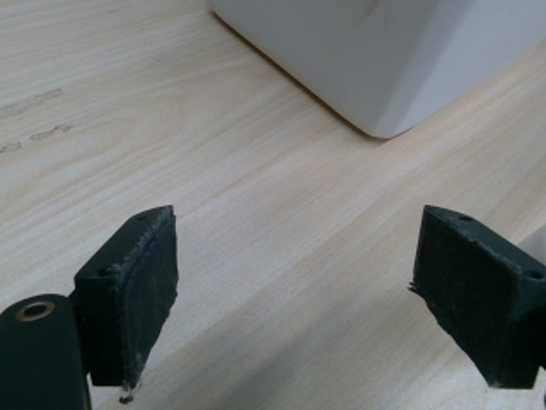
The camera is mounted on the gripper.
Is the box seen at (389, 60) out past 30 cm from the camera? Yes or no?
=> no
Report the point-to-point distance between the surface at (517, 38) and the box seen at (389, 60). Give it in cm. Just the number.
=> 10.5
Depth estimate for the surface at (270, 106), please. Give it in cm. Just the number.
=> 20.0
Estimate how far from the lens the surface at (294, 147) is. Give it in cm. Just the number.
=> 18.5
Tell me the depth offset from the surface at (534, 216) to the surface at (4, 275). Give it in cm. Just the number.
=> -5.2
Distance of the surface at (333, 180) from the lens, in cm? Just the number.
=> 17.6
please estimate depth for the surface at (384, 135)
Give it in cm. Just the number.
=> 18.6
